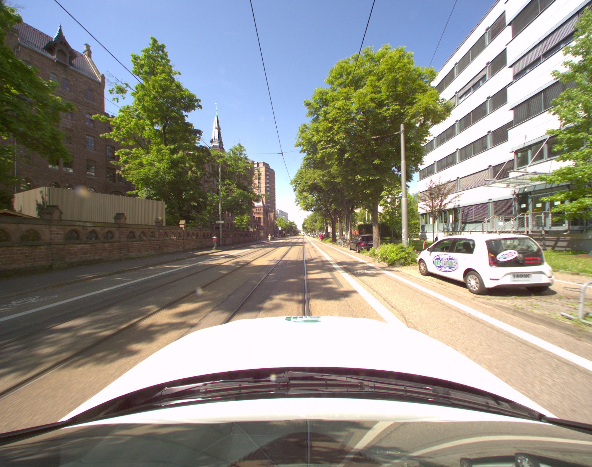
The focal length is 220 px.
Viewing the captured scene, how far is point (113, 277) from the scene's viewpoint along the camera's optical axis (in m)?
8.83

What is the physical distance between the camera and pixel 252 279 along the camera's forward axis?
7504 mm

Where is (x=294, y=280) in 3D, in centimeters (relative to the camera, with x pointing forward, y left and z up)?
(710, 17, -153)

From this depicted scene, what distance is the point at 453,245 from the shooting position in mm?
6445

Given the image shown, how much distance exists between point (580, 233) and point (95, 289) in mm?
22465

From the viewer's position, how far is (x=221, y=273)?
29.1 ft

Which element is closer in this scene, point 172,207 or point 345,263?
point 345,263

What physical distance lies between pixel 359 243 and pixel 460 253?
449 inches

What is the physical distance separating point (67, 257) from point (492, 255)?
16.3 metres

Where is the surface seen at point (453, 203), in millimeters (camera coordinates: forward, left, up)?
(24961, -17288, 3190)

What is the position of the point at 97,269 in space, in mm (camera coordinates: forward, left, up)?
(10477, 9593, -1734)

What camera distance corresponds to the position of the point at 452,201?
2225cm

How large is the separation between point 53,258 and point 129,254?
433 cm

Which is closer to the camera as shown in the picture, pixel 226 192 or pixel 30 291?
pixel 30 291

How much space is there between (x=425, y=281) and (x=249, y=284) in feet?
18.0

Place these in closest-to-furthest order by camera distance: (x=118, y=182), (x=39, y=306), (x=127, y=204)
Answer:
(x=39, y=306) < (x=127, y=204) < (x=118, y=182)

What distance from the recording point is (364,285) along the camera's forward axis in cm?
640

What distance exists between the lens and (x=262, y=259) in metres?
13.1

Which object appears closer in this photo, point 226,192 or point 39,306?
point 39,306

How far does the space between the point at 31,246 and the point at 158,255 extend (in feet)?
25.5

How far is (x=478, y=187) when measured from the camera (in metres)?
21.3

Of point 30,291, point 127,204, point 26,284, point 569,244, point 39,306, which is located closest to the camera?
point 39,306

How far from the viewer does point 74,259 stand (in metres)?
10.7
